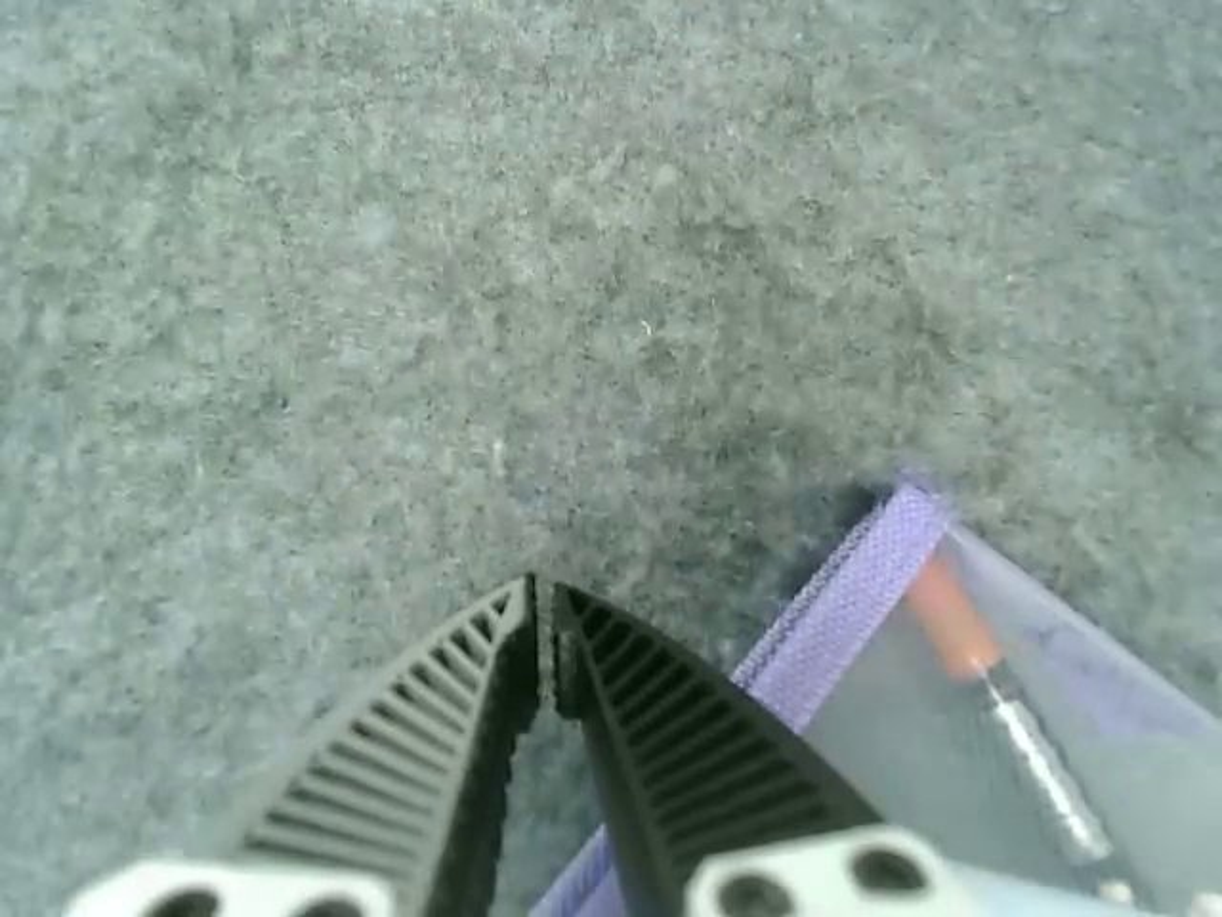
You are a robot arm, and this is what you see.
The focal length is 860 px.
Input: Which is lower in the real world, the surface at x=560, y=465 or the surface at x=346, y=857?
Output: The surface at x=560, y=465.
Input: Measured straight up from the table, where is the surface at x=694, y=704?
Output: 0.054 meters.
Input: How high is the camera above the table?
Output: 0.156 meters.
